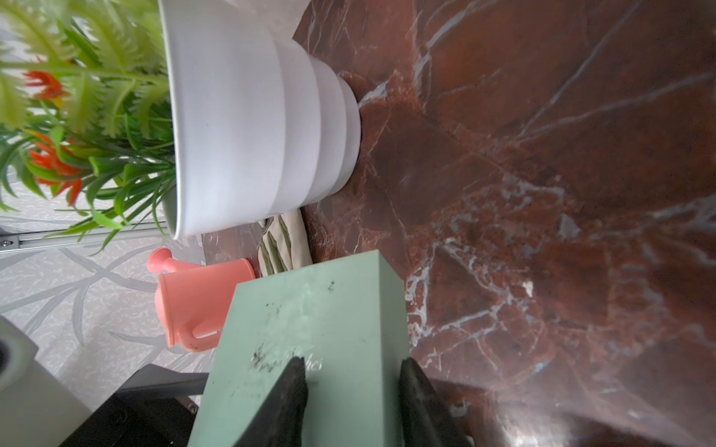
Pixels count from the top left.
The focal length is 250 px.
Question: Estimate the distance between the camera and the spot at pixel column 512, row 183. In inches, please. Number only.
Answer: 4.5

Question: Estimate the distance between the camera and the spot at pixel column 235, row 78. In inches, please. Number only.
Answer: 4.3

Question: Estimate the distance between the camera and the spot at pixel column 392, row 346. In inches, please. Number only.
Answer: 3.8

